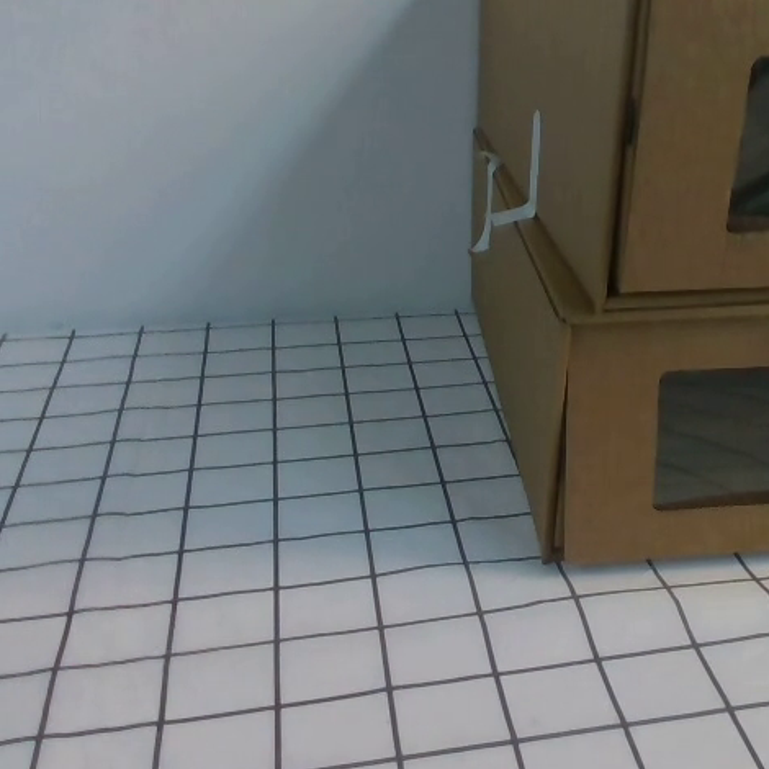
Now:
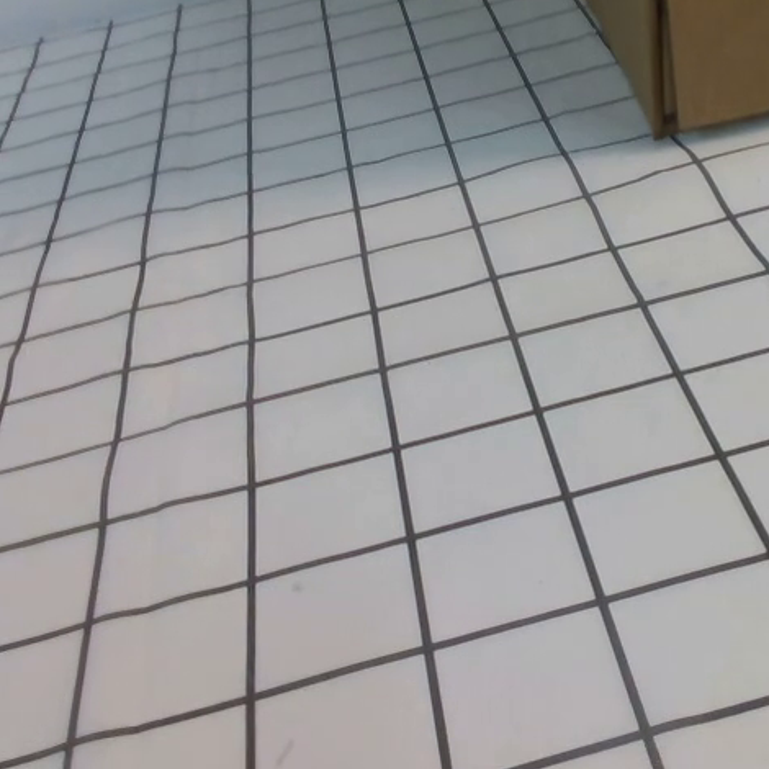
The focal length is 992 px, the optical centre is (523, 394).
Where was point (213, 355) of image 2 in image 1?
[123, 733]
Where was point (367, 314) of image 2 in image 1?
[270, 710]
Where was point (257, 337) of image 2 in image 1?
[166, 720]
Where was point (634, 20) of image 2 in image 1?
[537, 466]
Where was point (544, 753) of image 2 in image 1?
out of view
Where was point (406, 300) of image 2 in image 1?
[308, 699]
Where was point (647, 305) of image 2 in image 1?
[518, 743]
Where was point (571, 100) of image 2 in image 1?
[478, 506]
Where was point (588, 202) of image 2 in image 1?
[480, 620]
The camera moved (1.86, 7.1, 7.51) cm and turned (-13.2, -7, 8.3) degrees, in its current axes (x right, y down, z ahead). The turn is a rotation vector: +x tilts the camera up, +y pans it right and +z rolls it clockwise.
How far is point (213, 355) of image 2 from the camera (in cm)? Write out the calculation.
Same point in image 1: (123, 733)
Lens distortion: small
With the camera's turn undone = (123, 733) rotated by (13.2, 7, -8.3) degrees = (307, 526)
Shift in y = 526 - 355 = 171 px
Pixels from centre = 526 - 394 = 132 px
Depth = (focal length * move down - pixels from centre * move ahead) / shift = (992 * 7.1 - 132 * 7.51) / 171 = (7043.2 - 991.32) / 171 = 6051.88 / 171 = 35.4 cm
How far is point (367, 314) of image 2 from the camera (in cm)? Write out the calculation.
Same point in image 1: (270, 710)
Lens distortion: small
With the camera's turn undone = (270, 710) rotated by (13.2, 7, -8.3) degrees = (433, 490)
Shift in y = 490 - 314 = 176 px
Pixels from centre = 490 - 394 = 96 px
Depth = (focal length * move down - pixels from centre * move ahead) / shift = (992 * 7.1 - 96 * 7.51) / 176 = (7043.2 - 720.96) / 176 = 6322.24 / 176 = 35.9 cm
